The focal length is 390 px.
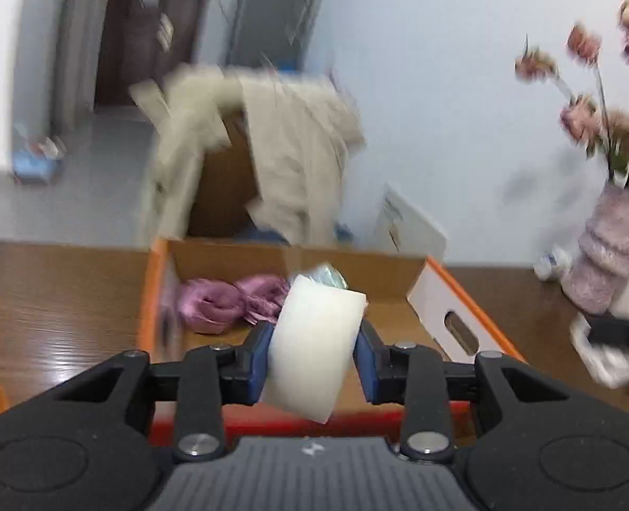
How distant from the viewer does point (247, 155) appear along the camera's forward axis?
948mm

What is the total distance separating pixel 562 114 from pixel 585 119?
0.042m

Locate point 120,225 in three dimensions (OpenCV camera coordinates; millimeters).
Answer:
(-1024, -149, 1900)

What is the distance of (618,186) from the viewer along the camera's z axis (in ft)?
1.715

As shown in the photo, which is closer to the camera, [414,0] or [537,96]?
[537,96]

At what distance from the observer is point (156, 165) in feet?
2.824

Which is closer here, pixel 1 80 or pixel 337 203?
pixel 337 203

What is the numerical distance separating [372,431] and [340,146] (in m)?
0.836

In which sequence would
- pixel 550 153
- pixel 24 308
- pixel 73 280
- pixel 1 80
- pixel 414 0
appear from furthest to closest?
pixel 1 80
pixel 414 0
pixel 550 153
pixel 73 280
pixel 24 308

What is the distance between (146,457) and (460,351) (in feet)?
1.328

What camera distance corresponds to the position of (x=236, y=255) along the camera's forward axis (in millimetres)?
401

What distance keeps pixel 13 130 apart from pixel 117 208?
3.139 ft

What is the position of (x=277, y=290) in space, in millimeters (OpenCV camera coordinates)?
(-37, 36, 402)

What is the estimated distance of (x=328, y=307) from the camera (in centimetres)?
13.7

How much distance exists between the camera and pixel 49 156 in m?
2.151

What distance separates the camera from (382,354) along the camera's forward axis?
0.364 ft

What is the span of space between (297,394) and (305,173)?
87.9 cm

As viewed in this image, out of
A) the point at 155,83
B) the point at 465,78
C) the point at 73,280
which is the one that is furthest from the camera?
the point at 155,83

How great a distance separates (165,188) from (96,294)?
559 mm

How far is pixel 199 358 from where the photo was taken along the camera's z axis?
0.097 m

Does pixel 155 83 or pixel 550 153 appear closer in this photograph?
pixel 550 153

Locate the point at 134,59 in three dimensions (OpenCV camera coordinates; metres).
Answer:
(-1.975, -2.113, 3.576)

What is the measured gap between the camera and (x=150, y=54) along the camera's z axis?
3611mm
